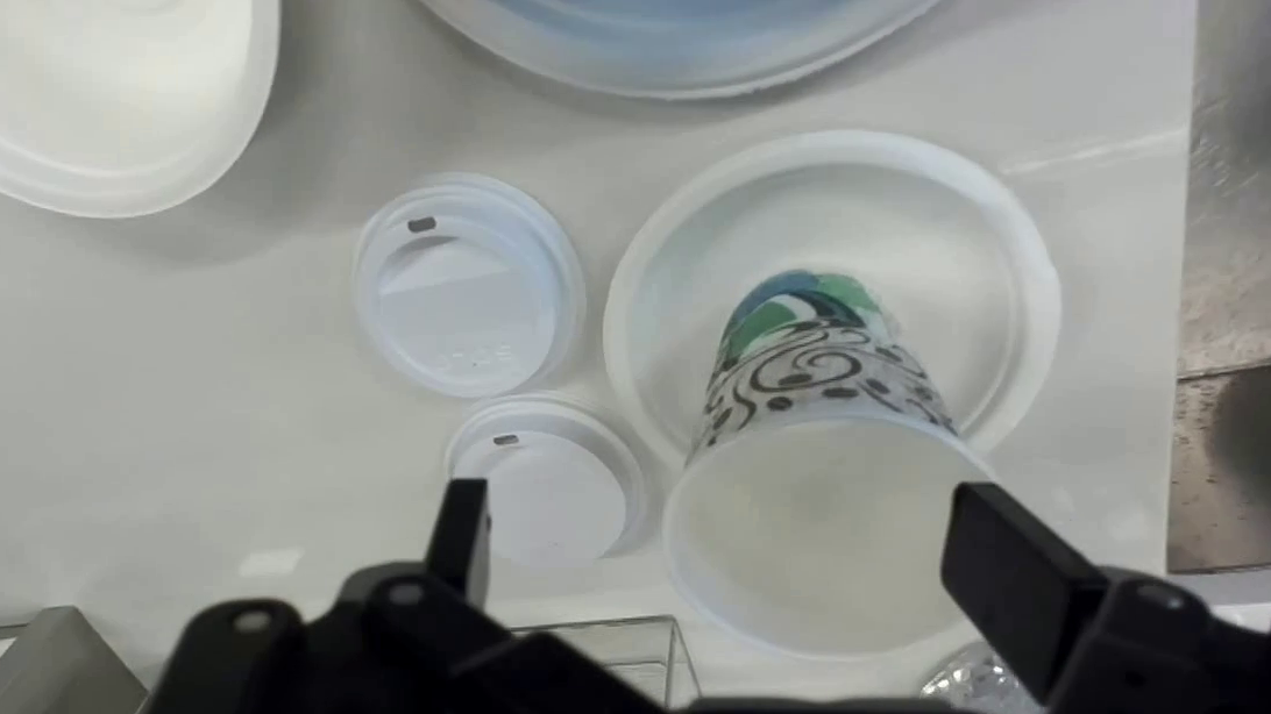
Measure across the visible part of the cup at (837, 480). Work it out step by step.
True size ≈ 10.4 cm
Endpoints: (788, 650), (885, 315)
Size in pixels = √((885 − 788)² + (650 − 315)²) = 349 px
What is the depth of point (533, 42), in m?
0.254
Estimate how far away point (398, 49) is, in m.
0.278
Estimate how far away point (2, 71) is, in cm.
28.5
